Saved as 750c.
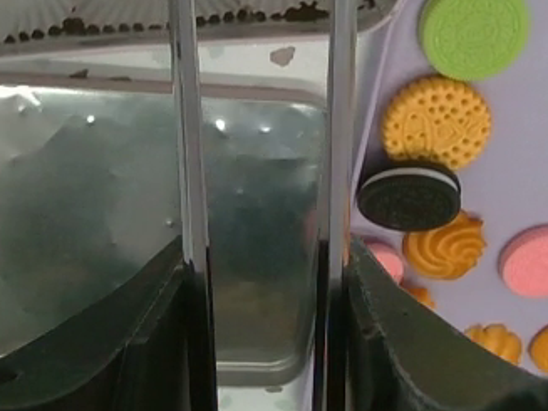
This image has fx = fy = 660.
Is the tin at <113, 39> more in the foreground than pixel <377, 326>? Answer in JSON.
{"result": false}
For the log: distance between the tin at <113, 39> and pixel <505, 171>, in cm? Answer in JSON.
{"result_cm": 19.0}
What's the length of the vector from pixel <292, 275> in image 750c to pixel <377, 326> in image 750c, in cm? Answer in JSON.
{"result_cm": 25.4}
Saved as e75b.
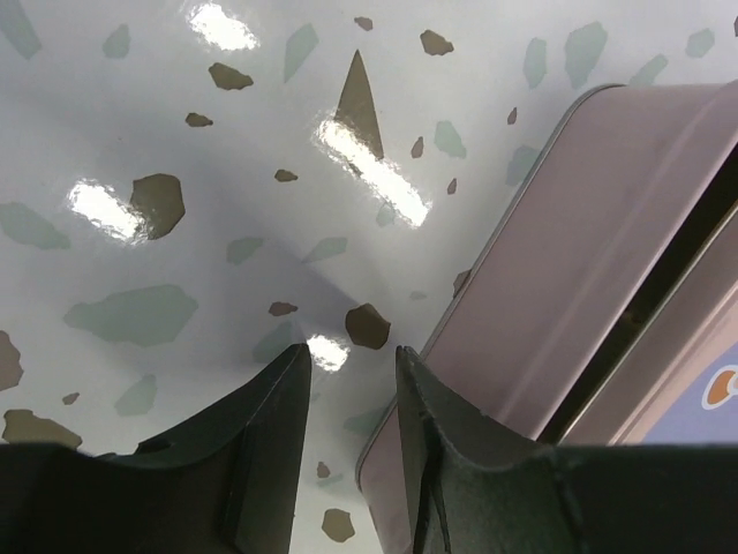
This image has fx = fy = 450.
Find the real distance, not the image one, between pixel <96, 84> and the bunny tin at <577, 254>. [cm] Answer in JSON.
{"result_cm": 13.0}
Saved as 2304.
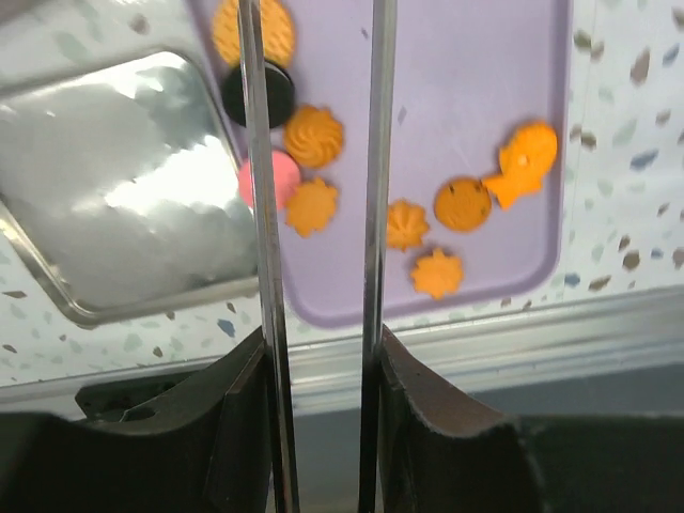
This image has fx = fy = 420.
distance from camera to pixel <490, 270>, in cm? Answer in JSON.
{"result_cm": 34.4}
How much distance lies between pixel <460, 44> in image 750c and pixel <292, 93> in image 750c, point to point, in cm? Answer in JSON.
{"result_cm": 7.3}
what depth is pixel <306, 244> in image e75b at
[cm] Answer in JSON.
{"result_cm": 13.7}
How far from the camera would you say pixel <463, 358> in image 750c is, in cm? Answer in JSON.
{"result_cm": 7.9}
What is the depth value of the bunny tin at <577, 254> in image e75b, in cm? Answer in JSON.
{"result_cm": 12.1}
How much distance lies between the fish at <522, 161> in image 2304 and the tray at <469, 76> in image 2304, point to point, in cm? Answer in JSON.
{"result_cm": 6.7}
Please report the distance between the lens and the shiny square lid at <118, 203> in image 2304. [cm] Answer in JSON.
{"result_cm": 30.7}
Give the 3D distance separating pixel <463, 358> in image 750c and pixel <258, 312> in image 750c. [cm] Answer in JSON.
{"result_cm": 28.6}
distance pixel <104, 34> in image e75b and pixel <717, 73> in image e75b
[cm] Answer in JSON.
{"result_cm": 19.5}
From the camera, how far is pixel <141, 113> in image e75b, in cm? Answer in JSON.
{"result_cm": 11.3}
